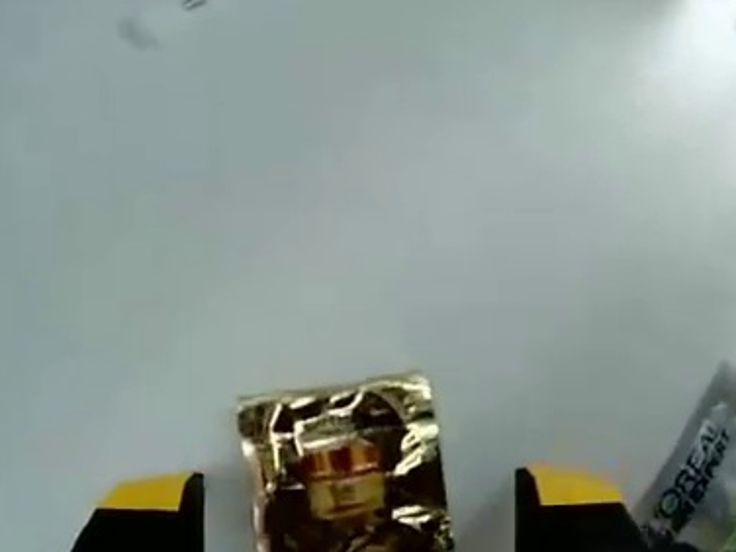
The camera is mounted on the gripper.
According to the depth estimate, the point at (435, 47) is 19.9 cm from the camera.
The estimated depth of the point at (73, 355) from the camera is 12.4 cm.
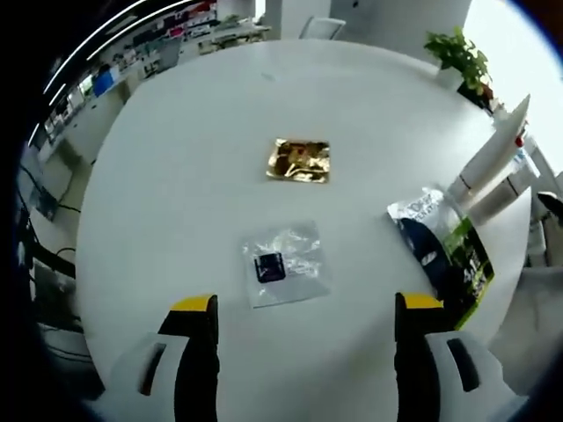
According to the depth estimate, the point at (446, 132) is 26.8 cm from the camera.
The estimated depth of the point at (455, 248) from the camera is 14.9 cm.
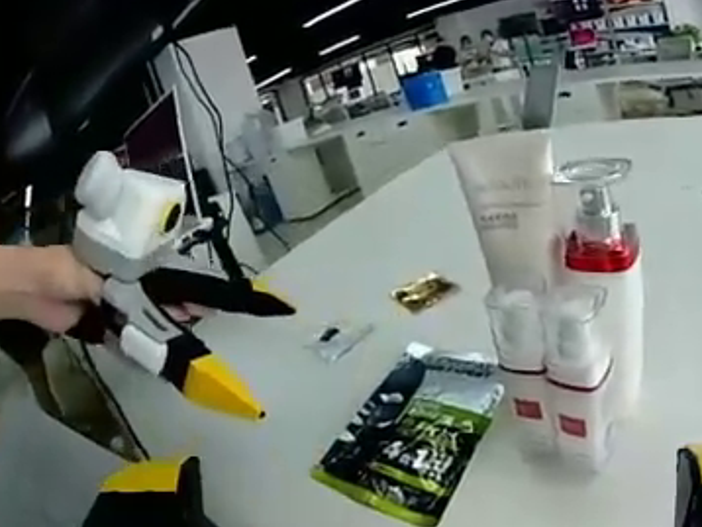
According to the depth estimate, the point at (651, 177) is 50.5 cm from the camera.
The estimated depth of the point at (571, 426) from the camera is 17.5 cm.
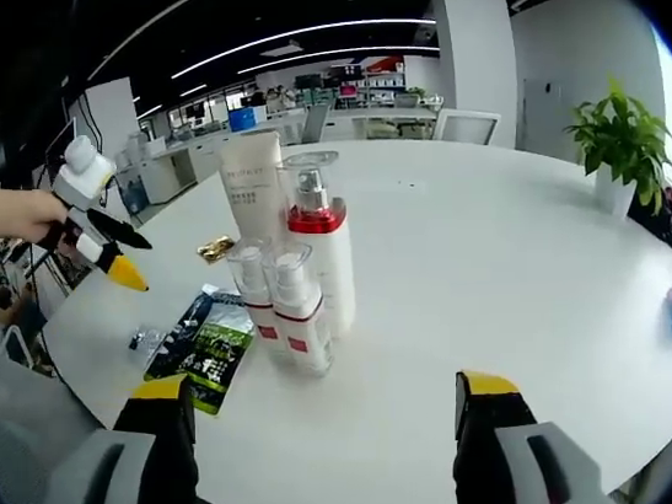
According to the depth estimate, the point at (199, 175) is 272.2 cm from the camera.
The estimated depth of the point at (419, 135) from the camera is 344.9 cm.
